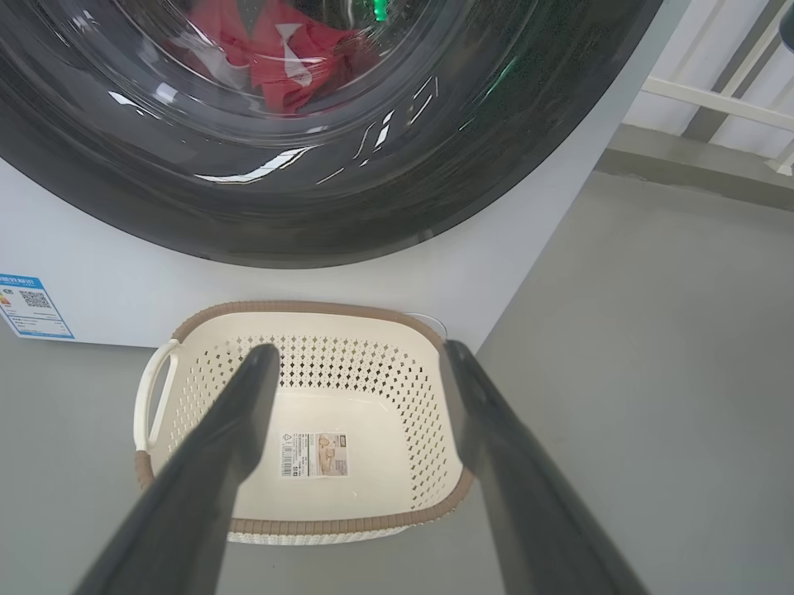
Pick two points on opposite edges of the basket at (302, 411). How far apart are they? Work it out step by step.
Physical span ~ 21.8 cm
Edges: (302, 302), (302, 544)
Apparent span = 544 - 302 = 242 px
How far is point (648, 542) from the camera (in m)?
0.425
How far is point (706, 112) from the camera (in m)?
1.119
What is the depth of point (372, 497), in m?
0.423
